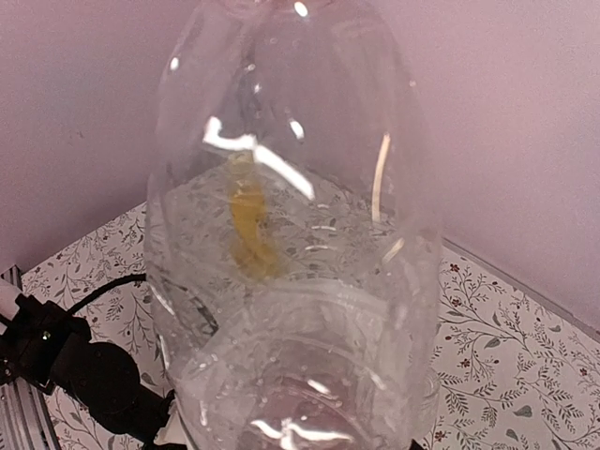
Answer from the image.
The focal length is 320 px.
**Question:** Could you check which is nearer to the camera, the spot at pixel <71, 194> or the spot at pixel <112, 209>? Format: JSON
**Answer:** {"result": "spot at pixel <71, 194>"}

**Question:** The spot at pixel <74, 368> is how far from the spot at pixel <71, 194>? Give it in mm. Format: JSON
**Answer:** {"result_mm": 576}

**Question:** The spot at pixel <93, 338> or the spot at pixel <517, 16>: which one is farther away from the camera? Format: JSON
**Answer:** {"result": "spot at pixel <93, 338>"}

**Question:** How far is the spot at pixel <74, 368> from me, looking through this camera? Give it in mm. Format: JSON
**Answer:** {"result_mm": 183}

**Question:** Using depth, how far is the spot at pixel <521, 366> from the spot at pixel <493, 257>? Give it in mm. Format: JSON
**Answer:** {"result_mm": 216}

